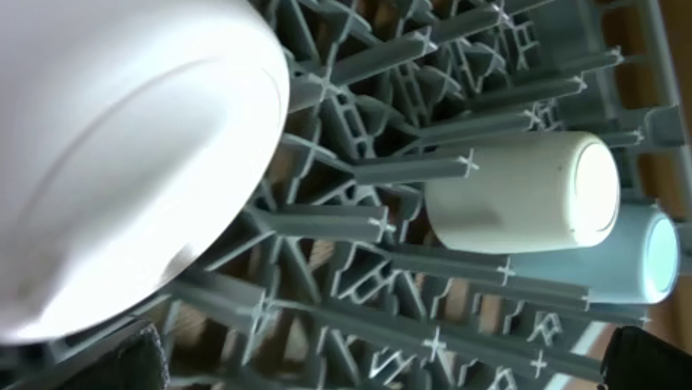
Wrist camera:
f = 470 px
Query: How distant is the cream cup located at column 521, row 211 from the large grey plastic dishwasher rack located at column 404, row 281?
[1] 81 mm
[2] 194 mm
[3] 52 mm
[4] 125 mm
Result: 1
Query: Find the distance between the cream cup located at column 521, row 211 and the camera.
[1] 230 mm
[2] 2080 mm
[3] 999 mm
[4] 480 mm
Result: 1
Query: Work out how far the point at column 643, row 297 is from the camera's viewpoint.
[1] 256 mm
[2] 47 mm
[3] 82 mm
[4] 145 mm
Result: 1
